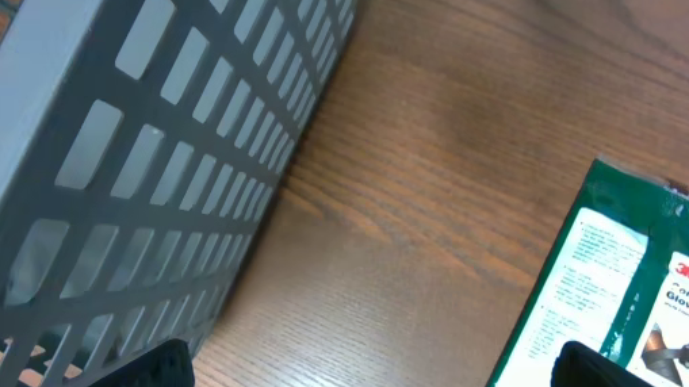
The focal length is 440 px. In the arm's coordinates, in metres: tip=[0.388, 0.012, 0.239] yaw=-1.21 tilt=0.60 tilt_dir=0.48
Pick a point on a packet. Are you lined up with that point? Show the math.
Packet: pixel (650, 283)
Where the gripper would land if lowered straight down: (392, 299)
Error right in the image ≈ 0.183 m
Error up in the image ≈ 0.014 m
Image right, in the arm's axes = (cos(yaw), sin(yaw)) = (cos(-1.21), sin(-1.21)) = (0.353, -0.936)
Image up, in the arm's axes = (-sin(yaw), cos(yaw)) = (0.936, 0.353)
Move = error right × image right + error up × image up = 0.183 × (0.353, -0.936) + 0.014 × (0.936, 0.353) = (0.078, -0.166) m
New position = tip + move = (0.388, 0.012) + (0.078, -0.166) = (0.466, -0.154) m
Distance to move = √(0.078² + (-0.166)²) = 0.183 m
Lined up (within 0.02 m)? 0.183 ≥ 0.02, so no
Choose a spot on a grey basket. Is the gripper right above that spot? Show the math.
Grey basket: pixel (138, 114)
Where the gripper would land if lowered straight down: (392, 299)
Error right in the image ≈ -0.073 m
Error up in the image ≈ 0.068 m
Image right, in the arm's axes = (cos(yaw), sin(yaw)) = (cos(-1.21), sin(-1.21)) = (0.353, -0.936)
Image up, in the arm's axes = (-sin(yaw), cos(yaw)) = (0.936, 0.353)
Move = error right × image right + error up × image up = -0.073 × (0.353, -0.936) + 0.068 × (0.936, 0.353) = (0.038, 0.092) m
New position = tip + move = (0.388, 0.012) + (0.038, 0.092) = (0.426, 0.104) m
Distance to move = √(0.038² + 0.092²) = 0.100 m
Lined up (within 0.02 m)? 0.100 ≥ 0.02, so no
